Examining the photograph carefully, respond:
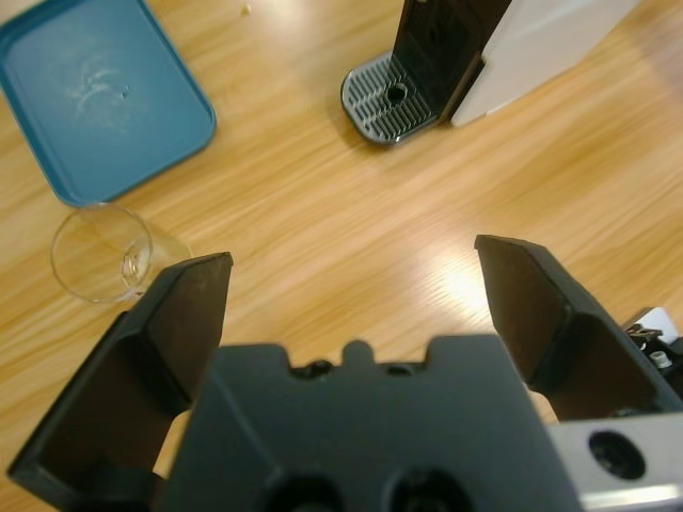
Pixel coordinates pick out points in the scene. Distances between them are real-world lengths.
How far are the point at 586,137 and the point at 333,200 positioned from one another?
0.947 feet

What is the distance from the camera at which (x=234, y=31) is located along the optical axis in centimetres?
33.0

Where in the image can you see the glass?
[101,254]

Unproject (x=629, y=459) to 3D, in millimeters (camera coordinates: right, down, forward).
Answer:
(42, 27, 46)

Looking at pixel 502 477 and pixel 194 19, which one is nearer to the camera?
pixel 502 477

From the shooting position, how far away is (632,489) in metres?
0.041

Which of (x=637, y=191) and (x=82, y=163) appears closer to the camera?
(x=82, y=163)

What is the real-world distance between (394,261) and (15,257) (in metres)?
0.366

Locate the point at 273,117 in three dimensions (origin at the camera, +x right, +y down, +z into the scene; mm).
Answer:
(-77, -163, 324)

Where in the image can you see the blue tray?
[101, 91]

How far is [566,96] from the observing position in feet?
1.145

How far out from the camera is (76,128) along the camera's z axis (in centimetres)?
30.9

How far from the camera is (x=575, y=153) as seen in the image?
34.3 centimetres

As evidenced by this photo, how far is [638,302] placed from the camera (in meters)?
0.332

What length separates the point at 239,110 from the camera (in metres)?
0.323

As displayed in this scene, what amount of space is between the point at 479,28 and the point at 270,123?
7.97 inches

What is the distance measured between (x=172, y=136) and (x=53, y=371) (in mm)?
250

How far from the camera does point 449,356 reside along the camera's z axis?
54mm

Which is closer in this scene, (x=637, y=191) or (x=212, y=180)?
(x=212, y=180)
